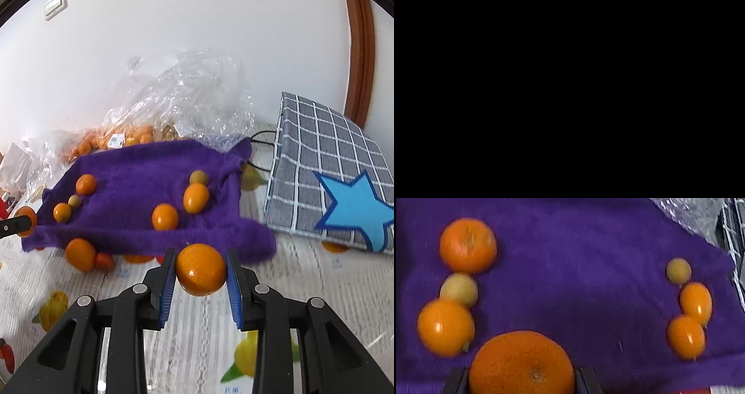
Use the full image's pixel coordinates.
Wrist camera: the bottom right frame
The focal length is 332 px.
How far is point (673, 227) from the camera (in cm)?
34.2
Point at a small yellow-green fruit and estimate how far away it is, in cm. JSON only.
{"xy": [460, 289], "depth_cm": 20.9}
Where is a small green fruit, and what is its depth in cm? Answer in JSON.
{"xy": [678, 270], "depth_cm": 29.7}
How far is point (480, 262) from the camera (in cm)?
22.9
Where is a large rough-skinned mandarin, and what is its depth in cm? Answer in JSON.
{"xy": [520, 392], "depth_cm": 10.4}
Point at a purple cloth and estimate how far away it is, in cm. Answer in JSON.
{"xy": [554, 221], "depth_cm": 31.2}
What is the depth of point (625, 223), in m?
0.34
